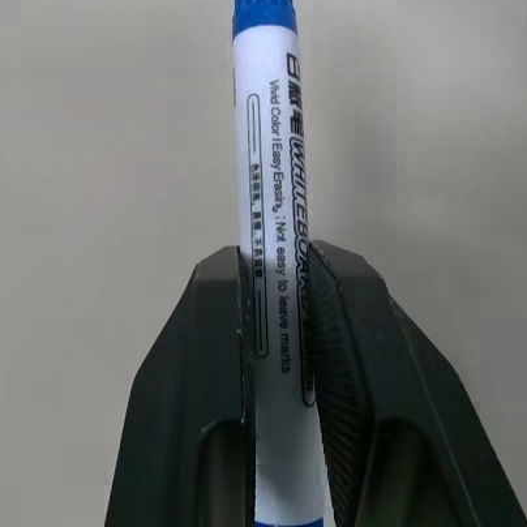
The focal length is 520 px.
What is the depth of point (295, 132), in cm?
9.2
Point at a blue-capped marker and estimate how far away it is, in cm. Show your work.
Location: (269, 162)
Endpoints: (238, 216), (306, 212)
Span in pixels = √((306 − 238)² + (216 − 212)²) = 68 px
Actual span ≈ 1.2 cm
Distance from the camera = focal length × actual span / span in pixels = 520 × 1.2 / 68 = 9.2 cm
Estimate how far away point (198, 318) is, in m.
0.069
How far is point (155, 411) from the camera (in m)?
0.061
